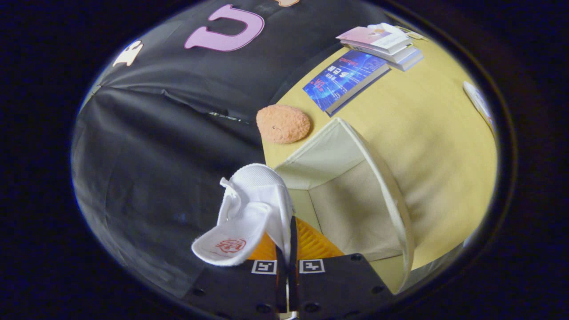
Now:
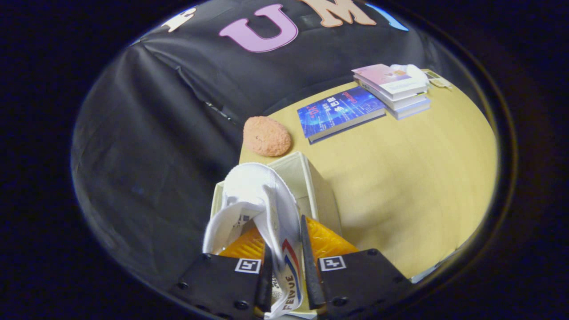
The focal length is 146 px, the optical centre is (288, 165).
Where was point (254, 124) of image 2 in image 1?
[265, 115]
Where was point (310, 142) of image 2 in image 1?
[329, 114]
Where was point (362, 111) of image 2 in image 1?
[368, 70]
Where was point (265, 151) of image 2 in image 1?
[288, 138]
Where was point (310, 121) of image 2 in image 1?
[321, 94]
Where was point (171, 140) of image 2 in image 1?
[190, 158]
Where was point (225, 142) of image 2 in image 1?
[244, 143]
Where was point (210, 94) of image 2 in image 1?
[209, 104]
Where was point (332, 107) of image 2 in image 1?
[337, 75]
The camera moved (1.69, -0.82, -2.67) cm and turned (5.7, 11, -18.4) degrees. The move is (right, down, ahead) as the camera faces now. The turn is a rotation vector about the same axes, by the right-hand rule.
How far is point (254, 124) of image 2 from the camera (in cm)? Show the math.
In image 1: (265, 115)
Lens distortion: too large to triangulate
Depth by eye: about 45.1 cm
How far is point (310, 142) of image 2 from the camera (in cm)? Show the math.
In image 1: (329, 114)
Lens distortion: too large to triangulate
Depth by eye: about 43.3 cm
